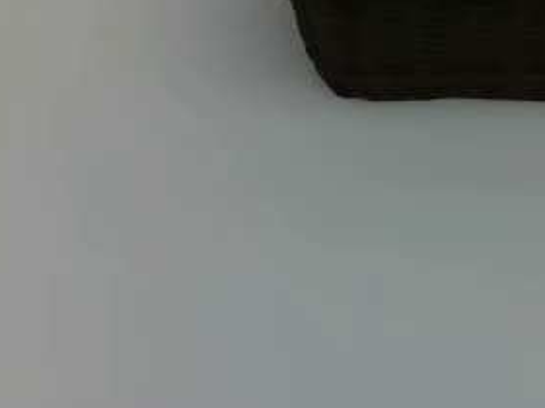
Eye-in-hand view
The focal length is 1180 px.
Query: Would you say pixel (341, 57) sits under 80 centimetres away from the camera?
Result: yep
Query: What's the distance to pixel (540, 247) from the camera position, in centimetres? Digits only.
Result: 48.4
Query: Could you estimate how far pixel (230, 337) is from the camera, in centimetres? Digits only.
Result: 46.7
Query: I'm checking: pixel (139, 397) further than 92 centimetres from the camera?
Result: nope
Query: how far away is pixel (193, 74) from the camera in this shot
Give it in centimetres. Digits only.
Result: 56.7
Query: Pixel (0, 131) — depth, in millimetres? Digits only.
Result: 550
